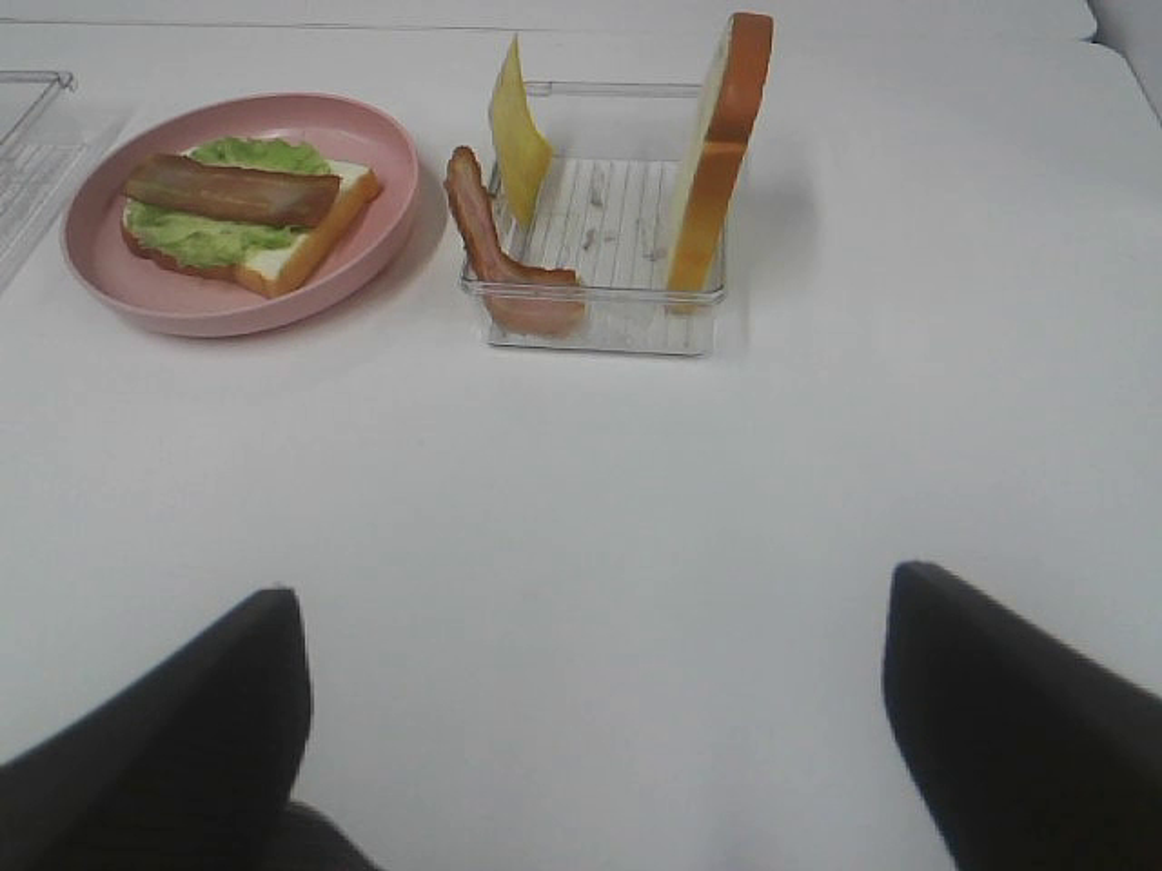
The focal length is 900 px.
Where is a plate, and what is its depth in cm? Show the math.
Location: (164, 300)
Endpoints: (68, 260), (419, 172)
Size in pixels = sqrt((419 - 68)^2 + (260 - 172)^2) = 362 px
Actual size: about 20.0 cm
Depth = focal length * actual size / size in pixels = 900 * 20.0 / 362 = 49.7 cm
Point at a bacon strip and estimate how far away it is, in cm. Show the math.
Location: (178, 182)
Endpoints: (128, 178), (330, 203)
Size in pixels = sqrt((330 - 128)^2 + (203 - 178)^2) = 204 px
Actual size: about 12.4 cm
Depth = focal length * actual size / size in pixels = 900 * 12.4 / 204 = 54.7 cm
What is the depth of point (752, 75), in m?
0.41
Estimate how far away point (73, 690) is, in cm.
37.4
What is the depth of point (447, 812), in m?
0.34
